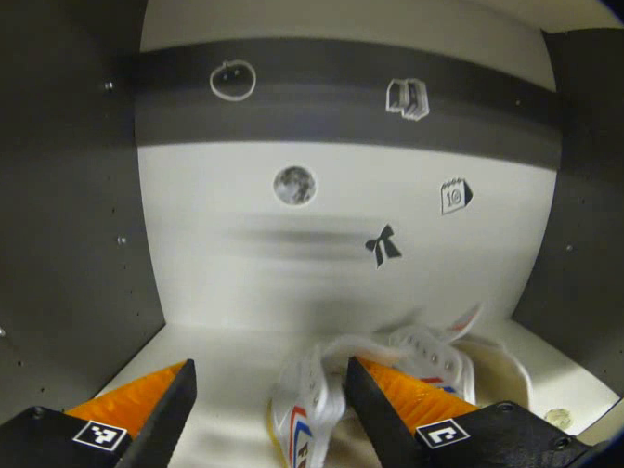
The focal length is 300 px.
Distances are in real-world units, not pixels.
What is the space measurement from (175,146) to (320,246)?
18.0 centimetres

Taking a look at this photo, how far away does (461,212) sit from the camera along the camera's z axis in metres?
0.29

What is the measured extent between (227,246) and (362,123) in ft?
0.62

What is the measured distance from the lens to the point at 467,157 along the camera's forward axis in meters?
0.27

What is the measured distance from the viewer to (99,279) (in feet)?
0.64

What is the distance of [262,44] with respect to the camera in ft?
0.71

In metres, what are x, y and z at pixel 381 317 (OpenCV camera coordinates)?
(0.084, 0.111, 0.336)

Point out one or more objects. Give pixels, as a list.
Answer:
- small round disc (556,419)

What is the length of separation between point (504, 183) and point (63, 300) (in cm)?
42.8

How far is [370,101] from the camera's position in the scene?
0.24m

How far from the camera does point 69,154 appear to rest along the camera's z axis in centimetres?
14.6

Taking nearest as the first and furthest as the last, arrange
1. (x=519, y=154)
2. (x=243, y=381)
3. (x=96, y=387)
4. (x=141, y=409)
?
(x=141, y=409) → (x=96, y=387) → (x=243, y=381) → (x=519, y=154)

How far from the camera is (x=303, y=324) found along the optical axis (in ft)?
1.09

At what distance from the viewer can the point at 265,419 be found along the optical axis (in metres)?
0.18

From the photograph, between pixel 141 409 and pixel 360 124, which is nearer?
pixel 141 409

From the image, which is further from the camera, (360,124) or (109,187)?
(360,124)

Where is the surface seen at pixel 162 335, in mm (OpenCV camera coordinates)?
(-172, 136, 297)

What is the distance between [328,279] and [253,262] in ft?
0.27
